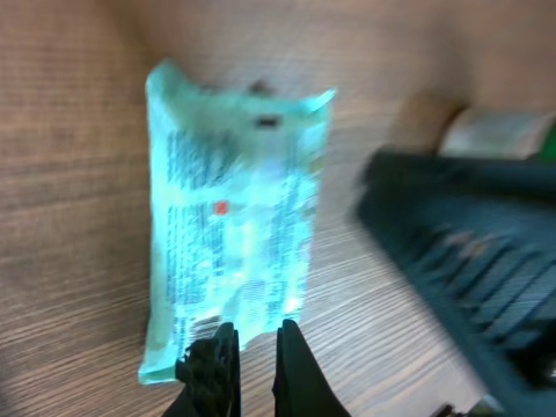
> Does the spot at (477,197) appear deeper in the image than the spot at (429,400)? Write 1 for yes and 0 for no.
0
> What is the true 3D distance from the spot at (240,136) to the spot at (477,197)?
~3.1 in
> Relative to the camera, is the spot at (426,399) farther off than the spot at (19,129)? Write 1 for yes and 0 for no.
1
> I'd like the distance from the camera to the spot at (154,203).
~5.2 in
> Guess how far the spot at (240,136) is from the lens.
~5.3 in
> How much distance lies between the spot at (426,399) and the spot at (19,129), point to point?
~17.0 in
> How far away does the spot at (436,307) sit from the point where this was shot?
~3.9 in
